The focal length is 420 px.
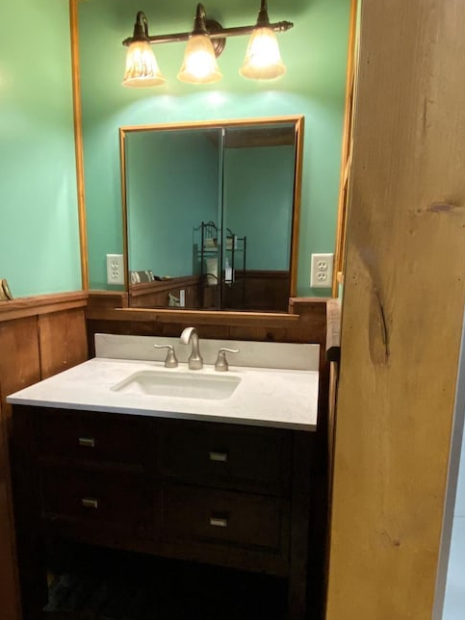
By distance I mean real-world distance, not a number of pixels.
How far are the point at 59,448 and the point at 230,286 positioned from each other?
804 mm

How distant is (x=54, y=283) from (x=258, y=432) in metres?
0.93

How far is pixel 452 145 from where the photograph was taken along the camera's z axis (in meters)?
0.58

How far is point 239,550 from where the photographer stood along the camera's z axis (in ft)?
3.68

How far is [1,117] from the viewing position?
1.25m

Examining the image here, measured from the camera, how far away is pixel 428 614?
648 millimetres

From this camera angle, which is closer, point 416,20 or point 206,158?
point 416,20

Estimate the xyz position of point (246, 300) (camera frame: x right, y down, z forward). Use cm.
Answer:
(5, -3, 157)

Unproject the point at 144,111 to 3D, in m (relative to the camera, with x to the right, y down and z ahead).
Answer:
(-0.32, -0.72, 1.58)

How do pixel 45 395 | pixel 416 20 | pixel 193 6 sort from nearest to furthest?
pixel 416 20
pixel 45 395
pixel 193 6

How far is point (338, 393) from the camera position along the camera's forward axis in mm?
661

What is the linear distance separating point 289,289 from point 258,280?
12 cm

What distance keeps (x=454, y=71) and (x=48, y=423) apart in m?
1.22

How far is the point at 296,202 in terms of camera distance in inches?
59.7

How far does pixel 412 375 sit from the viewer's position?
2.01 feet

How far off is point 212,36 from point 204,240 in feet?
2.17

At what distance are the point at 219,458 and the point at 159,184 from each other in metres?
1.06

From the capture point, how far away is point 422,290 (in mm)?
600

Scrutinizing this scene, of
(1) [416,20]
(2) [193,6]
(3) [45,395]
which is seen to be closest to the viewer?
(1) [416,20]

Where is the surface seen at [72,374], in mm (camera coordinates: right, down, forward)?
(-569, 230, 1456)

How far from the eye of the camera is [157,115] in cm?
157

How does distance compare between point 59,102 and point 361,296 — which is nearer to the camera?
point 361,296

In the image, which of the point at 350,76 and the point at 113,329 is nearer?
the point at 350,76
